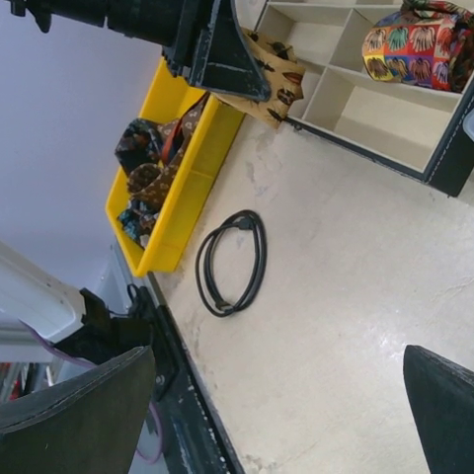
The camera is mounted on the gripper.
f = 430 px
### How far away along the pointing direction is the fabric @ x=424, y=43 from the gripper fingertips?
23.7 centimetres forward.

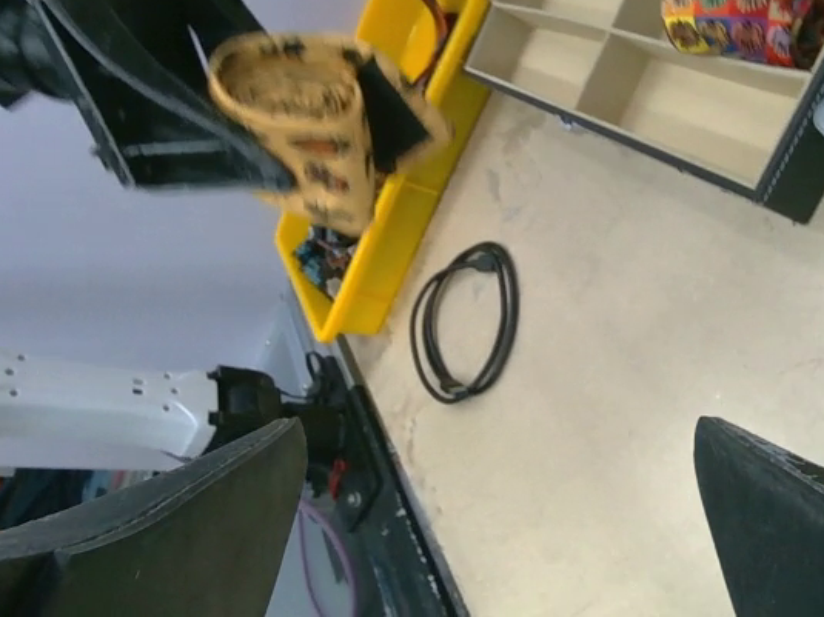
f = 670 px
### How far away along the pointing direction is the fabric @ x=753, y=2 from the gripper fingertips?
24.0 centimetres forward.

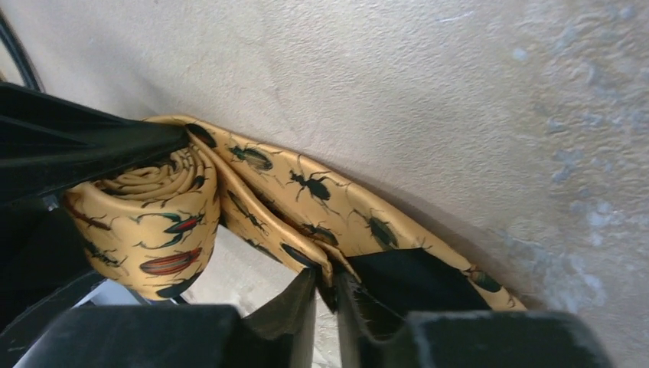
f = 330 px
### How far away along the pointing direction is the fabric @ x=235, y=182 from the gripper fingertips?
3.0 centimetres forward.

